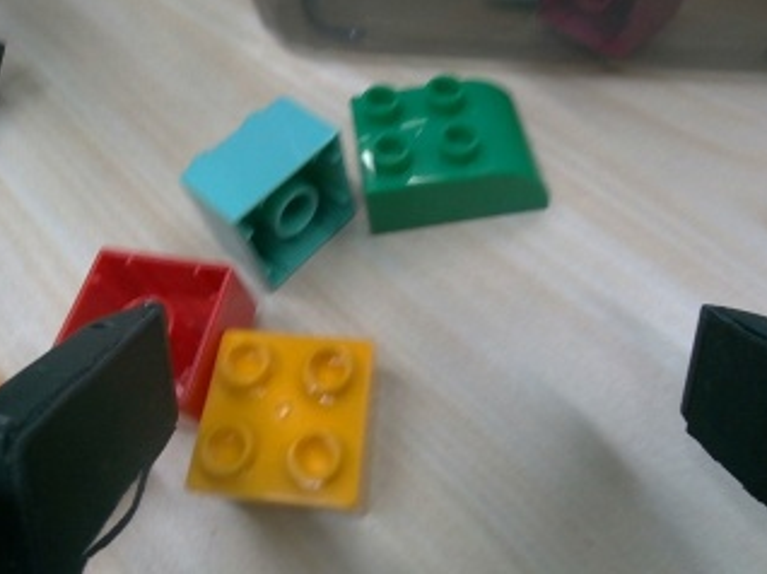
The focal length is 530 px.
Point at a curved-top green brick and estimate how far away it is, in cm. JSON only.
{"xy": [445, 157], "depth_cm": 12.3}
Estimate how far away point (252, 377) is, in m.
0.099
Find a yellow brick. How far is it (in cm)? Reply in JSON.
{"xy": [285, 423], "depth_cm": 9.8}
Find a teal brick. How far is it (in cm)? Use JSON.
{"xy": [271, 191], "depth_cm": 11.0}
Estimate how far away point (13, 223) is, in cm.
15.0
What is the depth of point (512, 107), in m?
0.140
